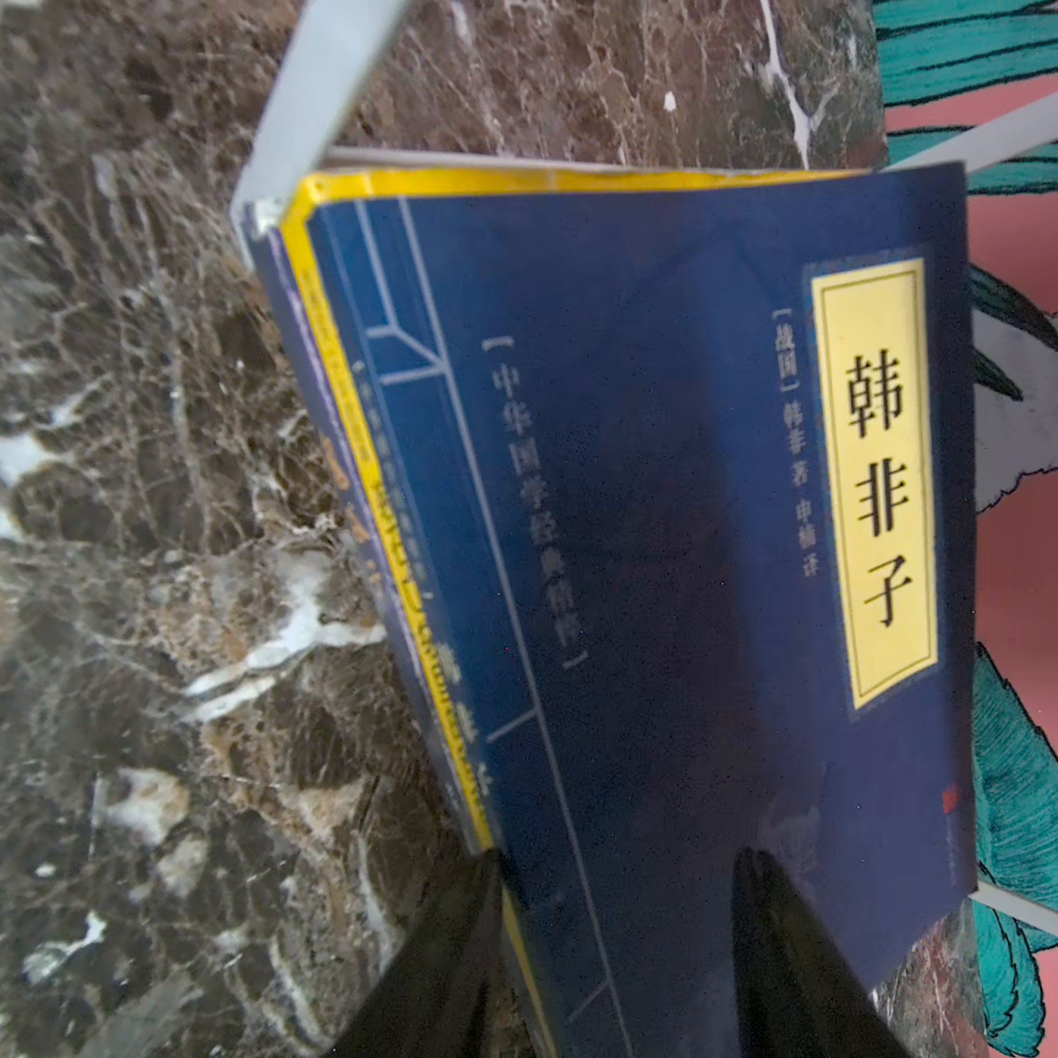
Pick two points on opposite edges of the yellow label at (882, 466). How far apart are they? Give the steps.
Real size ≈ 8.9 cm
Endpoints: (866, 267), (901, 680)
Size in the image = √((901 - 866)² + (680 - 267)²) = 414 px
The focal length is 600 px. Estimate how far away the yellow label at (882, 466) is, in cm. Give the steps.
Distance from the camera = focal length × real size / size in the image = 600 × 8.9 / 414 = 12.9 cm
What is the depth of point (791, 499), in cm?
11.9
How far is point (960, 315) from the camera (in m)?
0.136
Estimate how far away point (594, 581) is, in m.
0.096
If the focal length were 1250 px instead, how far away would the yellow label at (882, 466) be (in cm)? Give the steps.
Distance from the camera = focal length × real size / size in the image = 1250 × 8.9 / 414 = 26.9 cm
